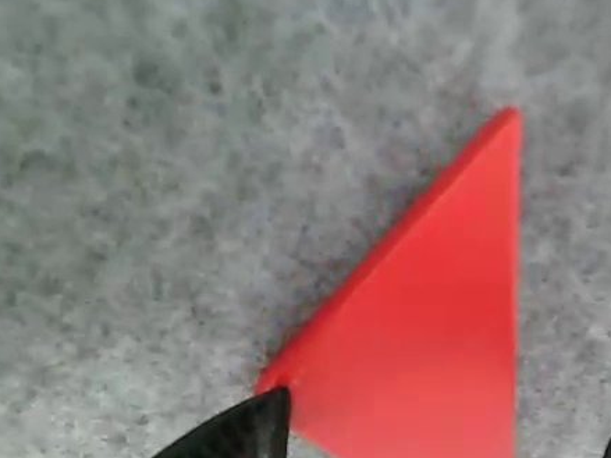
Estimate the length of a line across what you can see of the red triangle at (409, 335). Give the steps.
Real size ≈ 4.0 cm
Endpoints: (299, 333), (515, 337)
Size in the image = sqrt((515 - 299)^2 + (337 - 333)^2) = 216 px
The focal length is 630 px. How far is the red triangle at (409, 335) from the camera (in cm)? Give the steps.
Depth = focal length * real size / size in the image = 630 * 4.0 / 216 = 11.7 cm
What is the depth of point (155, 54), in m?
0.090
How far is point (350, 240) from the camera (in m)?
0.108
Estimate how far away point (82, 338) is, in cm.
11.1
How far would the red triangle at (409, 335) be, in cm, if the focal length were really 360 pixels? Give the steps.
Depth = focal length * real size / size in the image = 360 * 4.0 / 216 = 6.7 cm
